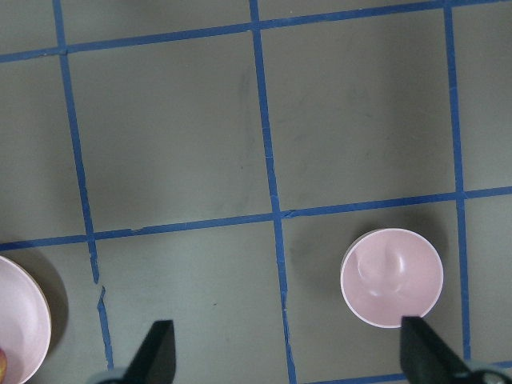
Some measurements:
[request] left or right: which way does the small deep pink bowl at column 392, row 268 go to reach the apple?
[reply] left
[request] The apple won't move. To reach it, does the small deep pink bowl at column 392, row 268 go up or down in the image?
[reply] down
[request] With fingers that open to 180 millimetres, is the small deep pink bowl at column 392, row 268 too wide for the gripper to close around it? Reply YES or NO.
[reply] NO
